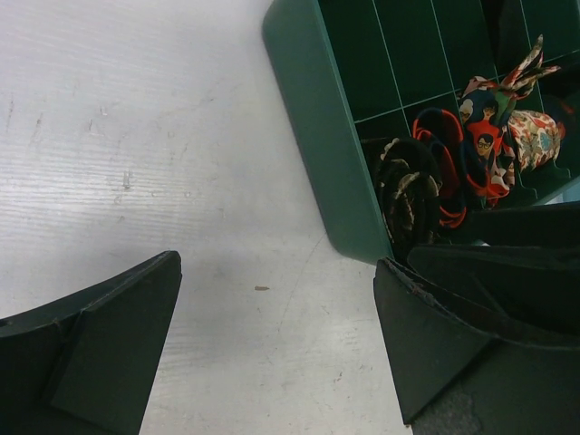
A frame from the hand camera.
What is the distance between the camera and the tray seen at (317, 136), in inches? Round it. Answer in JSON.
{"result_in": 10}
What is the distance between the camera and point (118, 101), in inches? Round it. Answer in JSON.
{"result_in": 9}
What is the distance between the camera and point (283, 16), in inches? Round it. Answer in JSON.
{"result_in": 10}
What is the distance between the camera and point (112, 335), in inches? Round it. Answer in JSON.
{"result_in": 4}
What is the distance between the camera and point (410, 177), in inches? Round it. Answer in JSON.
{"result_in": 9}
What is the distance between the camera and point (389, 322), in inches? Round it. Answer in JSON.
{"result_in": 5}
